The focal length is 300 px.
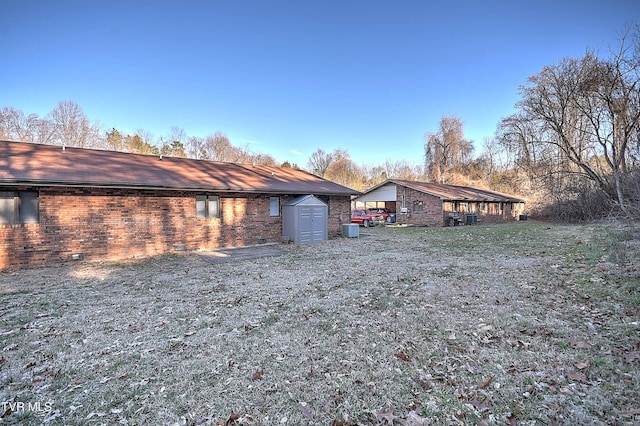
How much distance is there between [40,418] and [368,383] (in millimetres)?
2929

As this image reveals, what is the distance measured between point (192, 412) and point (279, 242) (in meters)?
11.0

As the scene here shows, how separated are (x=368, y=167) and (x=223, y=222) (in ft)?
148

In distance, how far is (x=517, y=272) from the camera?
7.34m

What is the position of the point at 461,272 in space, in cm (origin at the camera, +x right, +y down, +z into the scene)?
(362, 152, 755)

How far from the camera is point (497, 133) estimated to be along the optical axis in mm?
25281

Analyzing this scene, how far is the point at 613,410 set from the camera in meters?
2.47

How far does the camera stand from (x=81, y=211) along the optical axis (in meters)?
9.39

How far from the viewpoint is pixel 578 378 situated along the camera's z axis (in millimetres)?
2934

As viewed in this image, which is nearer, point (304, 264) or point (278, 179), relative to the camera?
point (304, 264)

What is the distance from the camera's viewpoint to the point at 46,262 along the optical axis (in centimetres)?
883

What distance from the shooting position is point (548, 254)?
9445mm

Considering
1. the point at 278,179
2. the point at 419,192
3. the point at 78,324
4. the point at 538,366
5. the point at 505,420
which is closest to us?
the point at 505,420

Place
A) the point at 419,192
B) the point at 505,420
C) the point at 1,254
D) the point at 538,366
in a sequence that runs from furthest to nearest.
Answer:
the point at 419,192 > the point at 1,254 > the point at 538,366 > the point at 505,420

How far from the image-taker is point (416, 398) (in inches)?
108

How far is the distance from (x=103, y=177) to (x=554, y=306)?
40.5 feet

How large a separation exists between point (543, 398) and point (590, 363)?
40.8 inches

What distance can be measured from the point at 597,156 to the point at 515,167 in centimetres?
706

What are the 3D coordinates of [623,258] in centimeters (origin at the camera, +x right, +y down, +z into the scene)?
(745, 112, 724)

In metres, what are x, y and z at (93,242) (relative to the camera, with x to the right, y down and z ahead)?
(-7.35, 0.96, 9.58)

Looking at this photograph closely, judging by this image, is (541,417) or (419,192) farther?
(419,192)

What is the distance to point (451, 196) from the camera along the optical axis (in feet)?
72.4

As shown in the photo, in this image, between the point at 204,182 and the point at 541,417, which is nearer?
the point at 541,417
